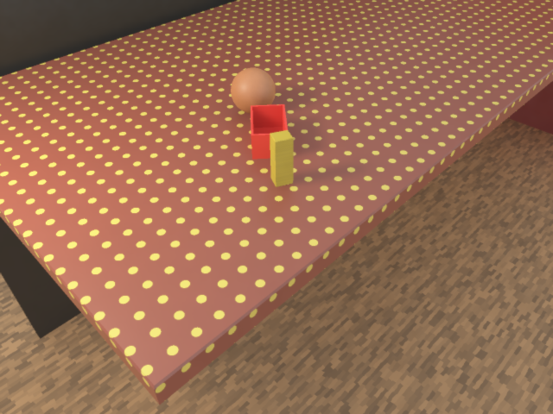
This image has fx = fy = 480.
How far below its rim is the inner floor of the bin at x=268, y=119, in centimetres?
approximately 3.5 cm

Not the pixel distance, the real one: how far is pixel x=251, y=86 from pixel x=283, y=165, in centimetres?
approximately 16.8 cm

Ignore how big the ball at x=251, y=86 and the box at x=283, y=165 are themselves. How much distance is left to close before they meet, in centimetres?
approximately 13.8 cm

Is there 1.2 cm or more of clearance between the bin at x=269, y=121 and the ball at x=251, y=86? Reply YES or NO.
YES

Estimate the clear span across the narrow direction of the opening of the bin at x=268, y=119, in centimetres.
approximately 4.2 cm

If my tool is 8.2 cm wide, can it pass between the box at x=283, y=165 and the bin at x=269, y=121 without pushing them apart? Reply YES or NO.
NO

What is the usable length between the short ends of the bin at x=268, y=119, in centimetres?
approximately 7.2 cm

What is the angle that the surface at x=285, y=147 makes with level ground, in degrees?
approximately 90 degrees

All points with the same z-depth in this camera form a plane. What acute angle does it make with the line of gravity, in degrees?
approximately 41 degrees

